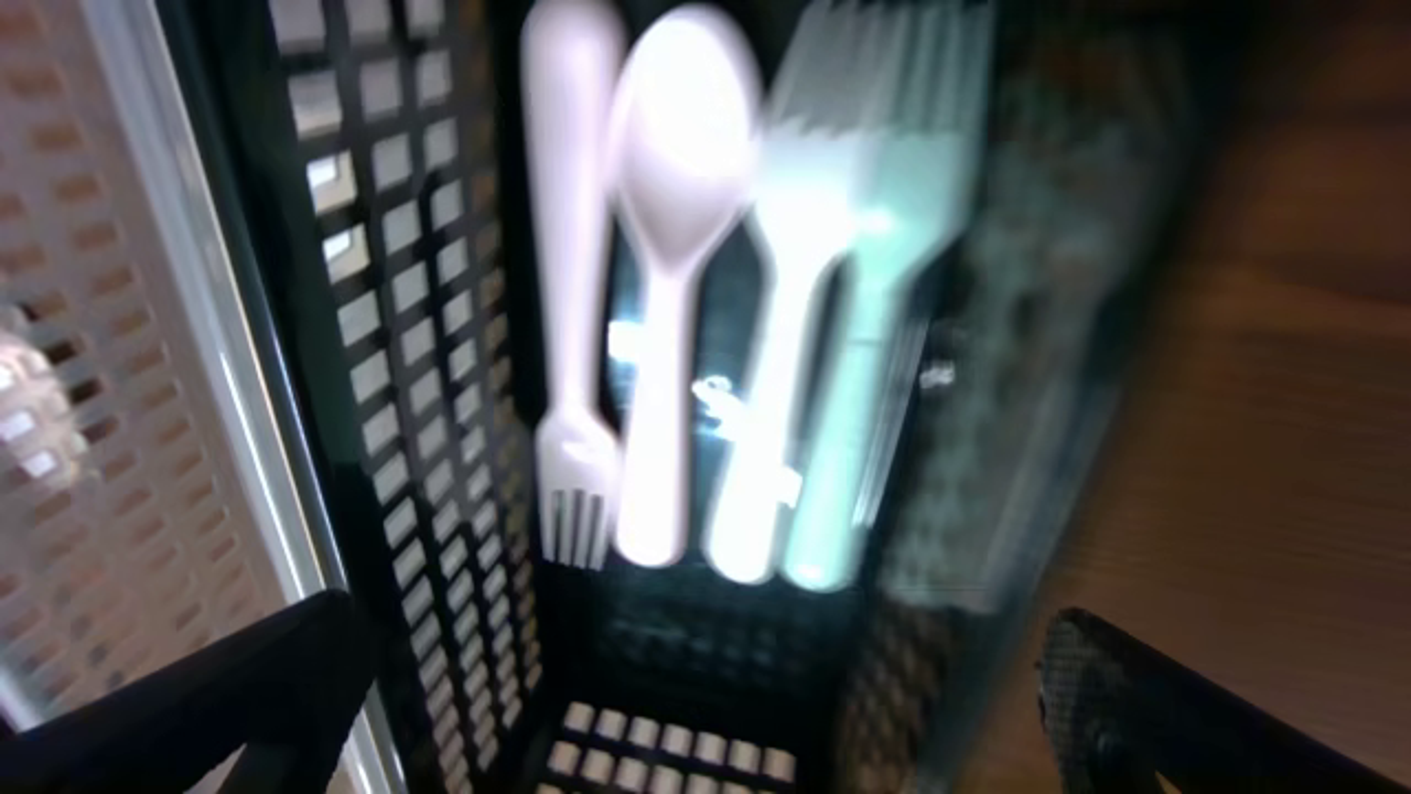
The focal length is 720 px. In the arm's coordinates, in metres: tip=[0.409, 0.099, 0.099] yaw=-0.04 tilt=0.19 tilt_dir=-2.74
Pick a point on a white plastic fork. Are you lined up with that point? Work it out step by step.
White plastic fork: at (825, 111)
Going straight down, the gripper lands at: (769, 341)
Offset right in the image ≈ 0.010 m
Offset up in the image ≈ 0.055 m
Image right, in the arm's axes = (cos(yaw), sin(yaw)) = (cos(-0.04), sin(-0.04)) = (0.999, -0.040)
Image up, in the arm's axes = (-sin(yaw), cos(yaw)) = (0.040, 0.999)
Move = offset right · image right + offset up · image up = 0.010 · (0.999, -0.040) + 0.055 · (0.040, 0.999) = (0.012, 0.055) m
New position = tip + move = (0.409, 0.099) + (0.012, 0.055) = (0.421, 0.154) m
Length of the move = √(0.012² + 0.055²) = 0.056 m
Lined up (within 0.02 m)? 0.056 ≥ 0.02, so no
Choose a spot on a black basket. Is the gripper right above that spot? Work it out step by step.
Black basket: at (614, 680)
Going straight down, the gripper lands at: (769, 341)
Offset right in the image ≈ -0.052 m
Offset up in the image ≈ -0.147 m
Image right, in the arm's axes = (cos(yaw), sin(yaw)) = (cos(-0.04), sin(-0.04)) = (0.999, -0.040)
Image up, in the arm's axes = (-sin(yaw), cos(yaw)) = (0.040, 0.999)
Move = offset right · image right + offset up · image up = -0.052 · (0.999, -0.040) + (-0.147) · (0.040, 0.999) = (-0.058, -0.145) m
New position = tip + move = (0.409, 0.099) + (-0.058, -0.145) = (0.351, -0.046) m
Length of the move = √((-0.058)² + (-0.145)²) = 0.156 m
Lined up (within 0.02 m)? 0.156 ≥ 0.02, so no
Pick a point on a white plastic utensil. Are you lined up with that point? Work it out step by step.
White plastic utensil: at (688, 87)
Going straight down, the gripper lands at: (769, 341)
Offset right in the image ≈ -0.019 m
Offset up in the image ≈ 0.060 m
Image right, in the arm's axes = (cos(yaw), sin(yaw)) = (cos(-0.04), sin(-0.04)) = (0.999, -0.040)
Image up, in the arm's axes = (-sin(yaw), cos(yaw)) = (0.040, 0.999)
Move = offset right · image right + offset up · image up = -0.019 · (0.999, -0.040) + 0.060 · (0.040, 0.999) = (-0.017, 0.061) m
New position = tip + move = (0.409, 0.099) + (-0.017, 0.061) = (0.392, 0.160) m
Length of the move = √((-0.017)² + 0.061²) = 0.063 m
Lined up (within 0.02 m)? 0.063 ≥ 0.02, so no
